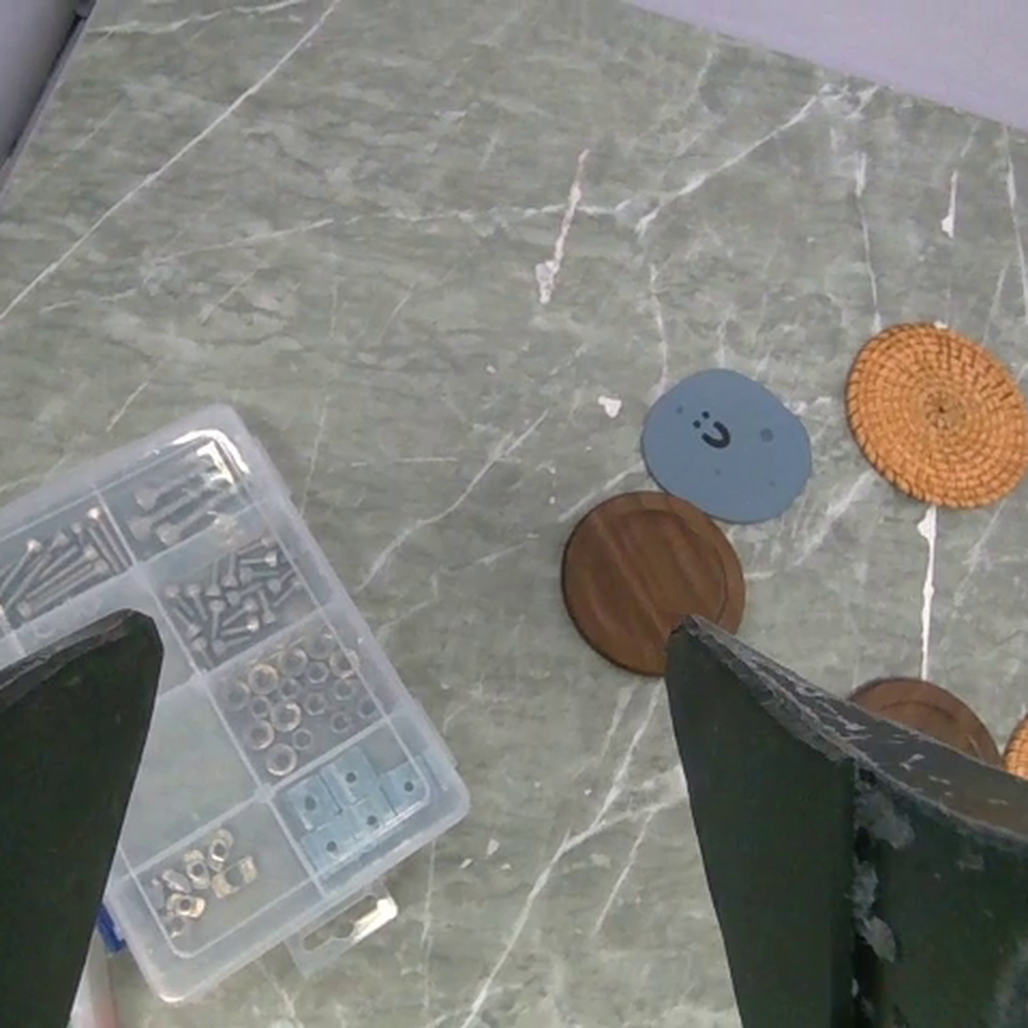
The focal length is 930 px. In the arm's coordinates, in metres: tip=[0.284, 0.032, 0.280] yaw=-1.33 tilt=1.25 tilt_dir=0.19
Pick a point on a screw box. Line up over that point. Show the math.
Screw box: at (298, 787)
Going straight down, the gripper lands at: (336, 769)
Gap right in the picture ~ -0.014 m
Gap up in the picture ~ -0.007 m
Picture right, in the arm's axes = (cos(yaw), sin(yaw)) = (cos(-1.33), sin(-1.33)) = (0.238, -0.971)
Picture up, in the arm's axes = (-sin(yaw), cos(yaw)) = (0.971, 0.238)
Move = gap right * picture right + gap up * picture up = -0.014 * (0.238, -0.971) + (-0.007) * (0.971, 0.238) = (-0.010, 0.012) m
New position = tip + move = (0.284, 0.032) + (-0.010, 0.012) = (0.274, 0.044) m
Distance to move = sqrt((-0.010)**2 + 0.012**2) = 0.016 m
Lined up before the move (within 0.02 m)? 0.016 < 0.02, so yes
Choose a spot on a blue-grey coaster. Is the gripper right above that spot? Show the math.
Blue-grey coaster: at (729, 450)
Going straight down, the gripper lands at: (336, 769)
Gap right in the picture ~ 0.193 m
Gap up in the picture ~ 0.166 m
Picture right, in the arm's axes = (cos(yaw), sin(yaw)) = (cos(-1.33), sin(-1.33)) = (0.238, -0.971)
Picture up, in the arm's axes = (-sin(yaw), cos(yaw)) = (0.971, 0.238)
Move = gap right * picture right + gap up * picture up = 0.193 * (0.238, -0.971) + 0.166 * (0.971, 0.238) = (0.207, -0.148) m
New position = tip + move = (0.284, 0.032) + (0.207, -0.148) = (0.491, -0.116) m
Distance to move = sqrt(0.207**2 + (-0.148)**2) = 0.254 m
Lined up (within 0.02 m)? 0.254 >= 0.02, so no
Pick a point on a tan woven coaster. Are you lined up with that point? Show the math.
Tan woven coaster: at (936, 405)
Going straight down, the gripper lands at: (336, 769)
Gap right in the picture ~ 0.313 m
Gap up in the picture ~ 0.199 m
Picture right, in the arm's axes = (cos(yaw), sin(yaw)) = (cos(-1.33), sin(-1.33)) = (0.238, -0.971)
Picture up, in the arm's axes = (-sin(yaw), cos(yaw)) = (0.971, 0.238)
Move = gap right * picture right + gap up * picture up = 0.313 * (0.238, -0.971) + 0.199 * (0.971, 0.238) = (0.268, -0.257) m
New position = tip + move = (0.284, 0.032) + (0.268, -0.257) = (0.552, -0.225) m
Distance to move = sqrt(0.268**2 + (-0.257)**2) = 0.371 m
Lined up (within 0.02 m)? 0.371 >= 0.02, so no
